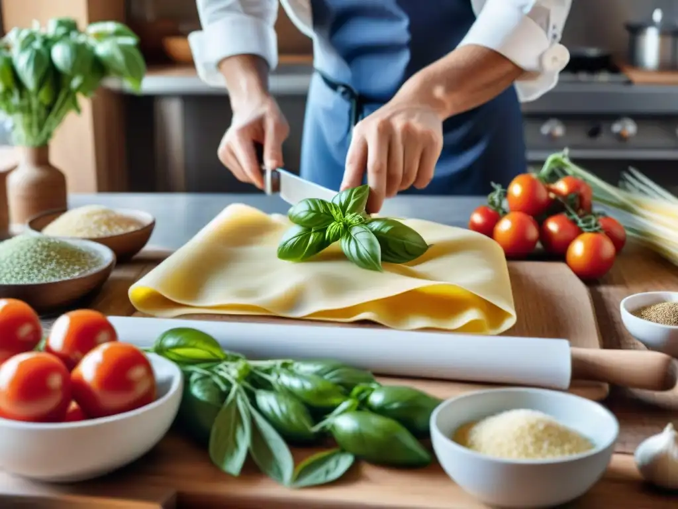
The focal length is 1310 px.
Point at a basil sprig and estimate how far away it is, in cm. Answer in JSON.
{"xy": [293, 411], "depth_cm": 108.0}
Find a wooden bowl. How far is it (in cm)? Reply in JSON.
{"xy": [111, 241], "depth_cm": 148.9}
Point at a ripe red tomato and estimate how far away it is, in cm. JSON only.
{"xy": [113, 380], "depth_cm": 104.1}
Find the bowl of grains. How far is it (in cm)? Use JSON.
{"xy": [98, 226], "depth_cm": 150.2}
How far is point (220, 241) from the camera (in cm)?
145.4
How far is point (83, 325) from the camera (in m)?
1.105
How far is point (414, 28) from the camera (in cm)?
184.3
